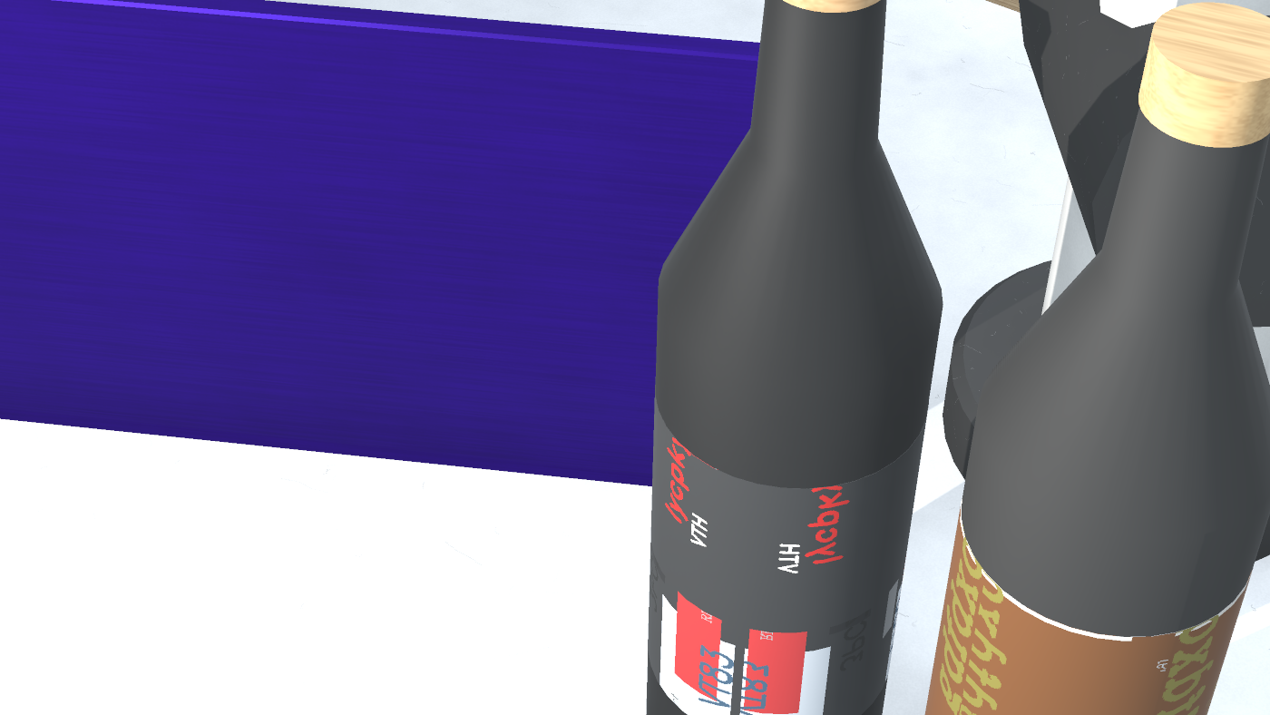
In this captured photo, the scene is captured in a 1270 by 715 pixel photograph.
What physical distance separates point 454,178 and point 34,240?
15.4cm

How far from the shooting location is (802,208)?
52.5cm

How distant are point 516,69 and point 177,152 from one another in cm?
12.0

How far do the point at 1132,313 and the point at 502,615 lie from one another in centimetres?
30.2

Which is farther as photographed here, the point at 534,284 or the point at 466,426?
the point at 466,426

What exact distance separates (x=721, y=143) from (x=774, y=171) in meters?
0.12

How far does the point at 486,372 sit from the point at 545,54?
0.15m

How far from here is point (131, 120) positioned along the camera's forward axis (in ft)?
2.18

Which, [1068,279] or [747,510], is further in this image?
[1068,279]

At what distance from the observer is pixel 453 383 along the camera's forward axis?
741 millimetres

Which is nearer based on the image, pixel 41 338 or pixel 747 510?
pixel 747 510

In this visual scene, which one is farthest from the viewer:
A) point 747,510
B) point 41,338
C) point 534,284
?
point 41,338

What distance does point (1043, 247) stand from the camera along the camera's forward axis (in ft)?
2.88

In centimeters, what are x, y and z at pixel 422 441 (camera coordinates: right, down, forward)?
(-7.7, 3.0, 76.8)

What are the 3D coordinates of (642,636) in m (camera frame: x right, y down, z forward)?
(0.003, 0.094, 0.721)

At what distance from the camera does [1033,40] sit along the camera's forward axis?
2.322 ft

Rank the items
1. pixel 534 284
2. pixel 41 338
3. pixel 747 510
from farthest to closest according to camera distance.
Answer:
pixel 41 338, pixel 534 284, pixel 747 510

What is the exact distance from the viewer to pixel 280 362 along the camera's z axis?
2.442 feet

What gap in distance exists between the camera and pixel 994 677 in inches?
22.06

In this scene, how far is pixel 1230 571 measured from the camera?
524mm

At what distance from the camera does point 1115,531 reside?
506mm

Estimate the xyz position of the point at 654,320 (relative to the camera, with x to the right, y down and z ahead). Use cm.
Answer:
(0.6, -1.2, 70.2)

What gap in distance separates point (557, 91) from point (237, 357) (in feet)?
0.59
